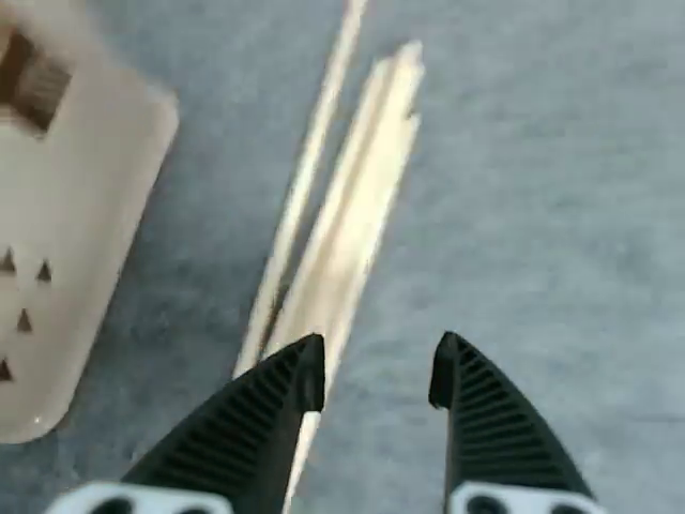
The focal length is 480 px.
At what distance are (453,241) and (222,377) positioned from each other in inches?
3.76

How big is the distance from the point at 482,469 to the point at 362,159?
0.128 meters

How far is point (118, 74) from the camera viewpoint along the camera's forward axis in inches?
6.11

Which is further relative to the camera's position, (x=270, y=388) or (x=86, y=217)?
(x=86, y=217)

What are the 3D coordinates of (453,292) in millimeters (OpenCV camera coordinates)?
(35, 13, 173)

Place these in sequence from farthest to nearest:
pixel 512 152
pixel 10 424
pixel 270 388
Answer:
pixel 512 152 > pixel 10 424 > pixel 270 388

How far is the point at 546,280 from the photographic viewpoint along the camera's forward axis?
174mm

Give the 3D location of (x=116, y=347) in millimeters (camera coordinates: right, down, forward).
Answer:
(-84, 32, 170)

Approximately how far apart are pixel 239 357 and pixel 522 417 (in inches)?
4.15

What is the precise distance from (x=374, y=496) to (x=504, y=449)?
0.291 ft

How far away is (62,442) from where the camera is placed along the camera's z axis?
0.163m

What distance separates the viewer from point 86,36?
14.0 centimetres

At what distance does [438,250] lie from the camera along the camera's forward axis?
177 mm

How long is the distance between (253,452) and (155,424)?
0.096 meters

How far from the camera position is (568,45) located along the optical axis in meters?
0.195

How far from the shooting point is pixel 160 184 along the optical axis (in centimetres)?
18.4

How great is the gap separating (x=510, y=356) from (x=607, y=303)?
1.58 inches

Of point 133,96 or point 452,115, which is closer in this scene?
point 133,96

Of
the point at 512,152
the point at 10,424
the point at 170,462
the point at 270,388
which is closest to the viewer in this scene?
the point at 170,462

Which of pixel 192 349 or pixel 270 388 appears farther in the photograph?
pixel 192 349

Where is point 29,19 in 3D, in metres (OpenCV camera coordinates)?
(-0.081, -0.059, 0.119)

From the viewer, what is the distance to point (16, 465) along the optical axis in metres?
0.162

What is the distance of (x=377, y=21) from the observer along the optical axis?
0.651 feet
